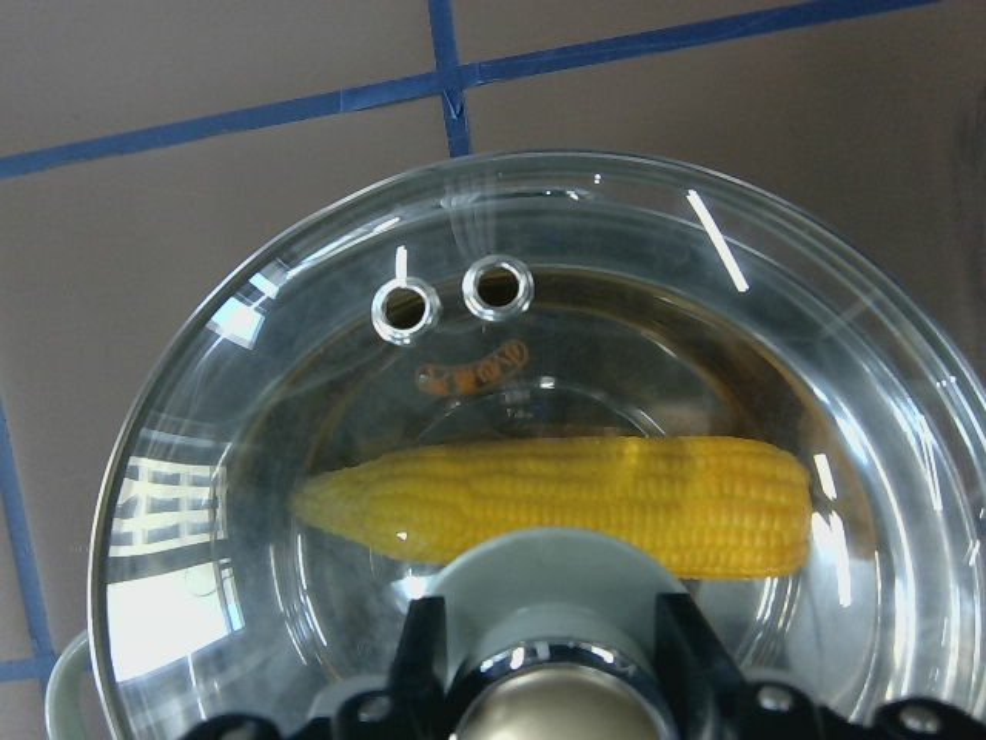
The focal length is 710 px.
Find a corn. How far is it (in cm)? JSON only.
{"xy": [717, 507], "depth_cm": 22.8}
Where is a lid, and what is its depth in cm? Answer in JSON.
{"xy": [556, 293], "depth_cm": 23.4}
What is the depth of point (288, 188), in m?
0.323
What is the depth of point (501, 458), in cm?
24.2
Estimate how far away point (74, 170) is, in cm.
32.7
